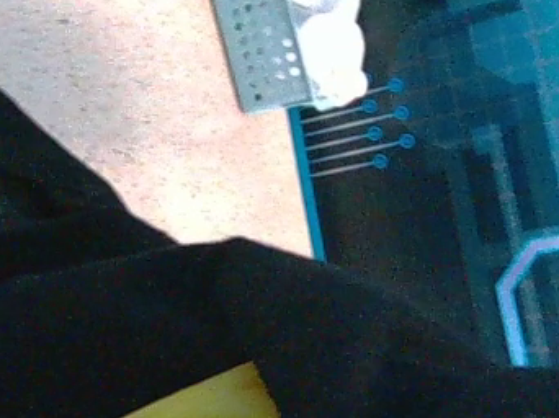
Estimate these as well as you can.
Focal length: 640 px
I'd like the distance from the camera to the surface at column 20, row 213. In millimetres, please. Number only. 346
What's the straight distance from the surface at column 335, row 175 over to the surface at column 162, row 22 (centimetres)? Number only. 36
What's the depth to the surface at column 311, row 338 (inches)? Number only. 3
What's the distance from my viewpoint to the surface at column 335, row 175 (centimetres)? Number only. 83
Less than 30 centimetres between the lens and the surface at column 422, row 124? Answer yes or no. no
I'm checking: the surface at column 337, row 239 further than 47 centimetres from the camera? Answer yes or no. yes
